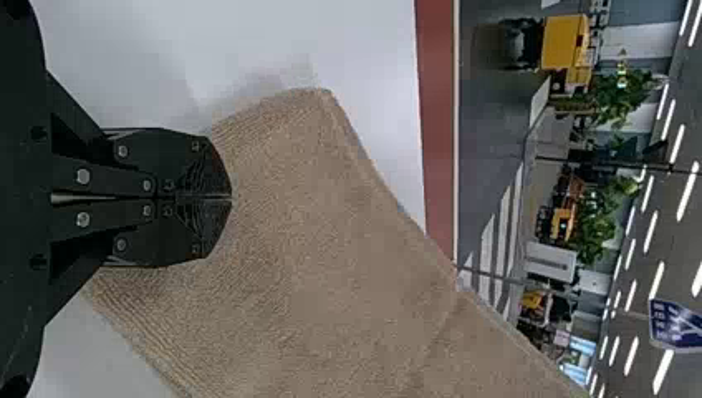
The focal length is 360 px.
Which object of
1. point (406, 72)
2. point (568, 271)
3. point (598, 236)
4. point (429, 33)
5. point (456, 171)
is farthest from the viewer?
point (598, 236)

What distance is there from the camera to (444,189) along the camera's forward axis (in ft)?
9.848

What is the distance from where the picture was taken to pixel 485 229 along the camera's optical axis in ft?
15.111

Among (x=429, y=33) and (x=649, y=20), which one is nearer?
(x=429, y=33)

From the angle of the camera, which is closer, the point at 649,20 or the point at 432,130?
the point at 432,130

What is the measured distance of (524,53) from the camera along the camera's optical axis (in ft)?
13.667

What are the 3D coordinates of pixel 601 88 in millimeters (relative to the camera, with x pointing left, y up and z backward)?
(-5477, 2377, -7758)

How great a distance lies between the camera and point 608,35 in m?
12.191

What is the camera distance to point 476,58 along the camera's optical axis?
3175 millimetres

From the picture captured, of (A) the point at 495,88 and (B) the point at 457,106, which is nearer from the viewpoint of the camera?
(B) the point at 457,106

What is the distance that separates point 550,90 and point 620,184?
631.3 centimetres

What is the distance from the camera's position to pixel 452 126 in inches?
115.72

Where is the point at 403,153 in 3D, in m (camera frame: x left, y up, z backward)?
(-0.062, 0.052, -0.428)

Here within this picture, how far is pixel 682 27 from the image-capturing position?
10.757 metres

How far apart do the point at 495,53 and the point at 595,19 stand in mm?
11626

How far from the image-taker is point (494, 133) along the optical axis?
418.2 centimetres

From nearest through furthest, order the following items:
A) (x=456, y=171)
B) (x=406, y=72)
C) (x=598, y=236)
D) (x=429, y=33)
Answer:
(x=406, y=72) → (x=429, y=33) → (x=456, y=171) → (x=598, y=236)

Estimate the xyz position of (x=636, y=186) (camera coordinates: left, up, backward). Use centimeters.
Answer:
(-923.3, 35.4, -1148.0)

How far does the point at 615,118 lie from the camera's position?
739.6 cm

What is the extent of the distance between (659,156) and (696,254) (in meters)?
1.992

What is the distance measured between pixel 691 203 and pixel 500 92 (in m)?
5.426

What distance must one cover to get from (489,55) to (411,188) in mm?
3558

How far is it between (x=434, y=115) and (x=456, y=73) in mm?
499
